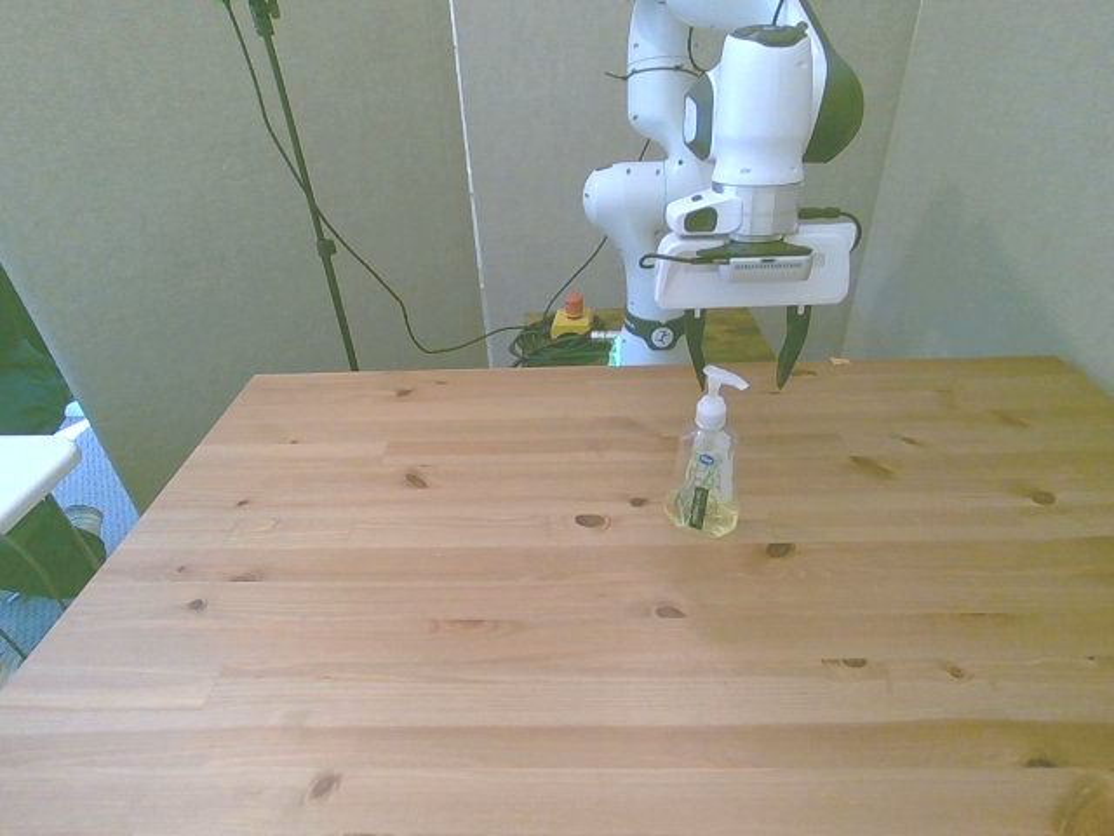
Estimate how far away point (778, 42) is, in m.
0.584
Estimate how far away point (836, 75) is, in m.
0.678
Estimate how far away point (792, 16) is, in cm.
73.6
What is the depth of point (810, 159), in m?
0.719
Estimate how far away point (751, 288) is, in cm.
69.6
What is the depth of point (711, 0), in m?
0.776
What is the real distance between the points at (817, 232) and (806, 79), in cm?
14.1
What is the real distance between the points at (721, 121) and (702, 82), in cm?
7.7
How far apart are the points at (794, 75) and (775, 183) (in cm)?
8.9
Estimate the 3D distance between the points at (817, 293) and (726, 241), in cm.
11.1
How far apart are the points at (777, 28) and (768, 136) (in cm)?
9.6
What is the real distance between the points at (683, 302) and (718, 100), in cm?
19.0
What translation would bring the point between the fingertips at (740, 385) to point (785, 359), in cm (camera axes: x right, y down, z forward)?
4.1, -2.7, -2.8
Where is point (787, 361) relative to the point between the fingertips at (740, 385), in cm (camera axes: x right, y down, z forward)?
4.4, -2.5, -2.7
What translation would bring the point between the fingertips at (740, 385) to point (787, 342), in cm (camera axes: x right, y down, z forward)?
4.0, -4.5, -3.7
